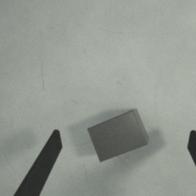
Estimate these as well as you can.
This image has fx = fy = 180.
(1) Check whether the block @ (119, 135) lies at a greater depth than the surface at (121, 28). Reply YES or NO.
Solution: NO
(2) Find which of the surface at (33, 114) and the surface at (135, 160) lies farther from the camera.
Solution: The surface at (33, 114) is the more distant one.
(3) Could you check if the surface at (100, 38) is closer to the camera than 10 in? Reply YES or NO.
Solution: YES
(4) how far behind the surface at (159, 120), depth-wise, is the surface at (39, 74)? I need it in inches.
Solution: Something like 1.6 in.
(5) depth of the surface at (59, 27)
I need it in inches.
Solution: Its depth is about 7.3 in.
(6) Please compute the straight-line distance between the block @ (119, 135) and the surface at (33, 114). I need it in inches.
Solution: Best guess: 3.9 in.
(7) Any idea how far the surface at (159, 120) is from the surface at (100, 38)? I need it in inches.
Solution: Roughly 3.8 in.
